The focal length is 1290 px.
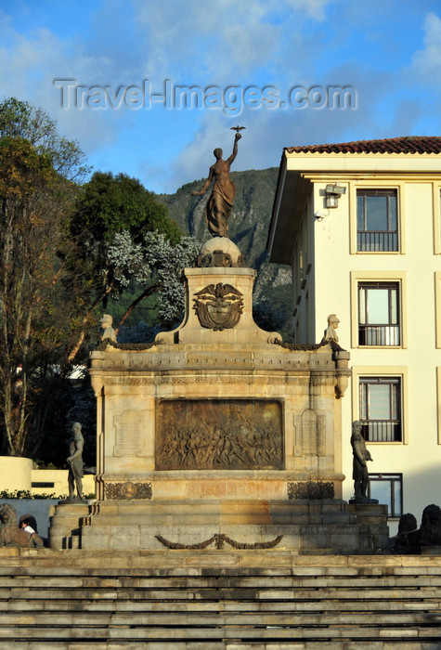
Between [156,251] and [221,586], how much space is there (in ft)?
119

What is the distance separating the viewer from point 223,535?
3183 cm

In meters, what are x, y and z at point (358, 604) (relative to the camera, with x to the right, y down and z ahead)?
(2.50, 5.04, 23.39)

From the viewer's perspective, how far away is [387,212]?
152ft

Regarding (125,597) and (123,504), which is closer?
(125,597)

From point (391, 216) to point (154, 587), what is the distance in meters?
24.8

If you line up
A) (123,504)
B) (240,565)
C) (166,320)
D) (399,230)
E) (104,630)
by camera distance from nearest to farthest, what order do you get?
(104,630), (240,565), (123,504), (399,230), (166,320)

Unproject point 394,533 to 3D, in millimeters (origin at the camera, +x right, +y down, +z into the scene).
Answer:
(5752, 6906, 42875)

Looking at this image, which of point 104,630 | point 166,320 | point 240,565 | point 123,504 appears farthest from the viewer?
point 166,320

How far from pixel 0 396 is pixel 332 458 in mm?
20187

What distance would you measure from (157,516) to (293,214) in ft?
74.4

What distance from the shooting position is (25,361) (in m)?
50.2

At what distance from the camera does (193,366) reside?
33500 mm

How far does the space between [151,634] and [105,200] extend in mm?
39654

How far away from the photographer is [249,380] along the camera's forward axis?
33.5 m

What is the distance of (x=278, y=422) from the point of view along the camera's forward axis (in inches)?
1325

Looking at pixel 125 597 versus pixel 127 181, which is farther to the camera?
pixel 127 181

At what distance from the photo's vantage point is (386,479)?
43.6 m

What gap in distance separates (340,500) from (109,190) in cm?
2995

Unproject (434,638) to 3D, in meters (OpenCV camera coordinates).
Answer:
(3.56, 5.19, 21.45)

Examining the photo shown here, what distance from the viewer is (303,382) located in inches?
1334

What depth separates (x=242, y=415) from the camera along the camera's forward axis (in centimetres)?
3347

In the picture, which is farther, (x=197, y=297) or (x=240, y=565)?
(x=197, y=297)
